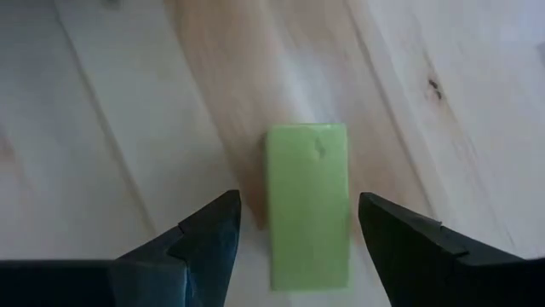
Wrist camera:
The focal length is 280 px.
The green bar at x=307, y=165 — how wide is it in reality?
2.8 cm
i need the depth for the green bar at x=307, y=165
9.8 cm
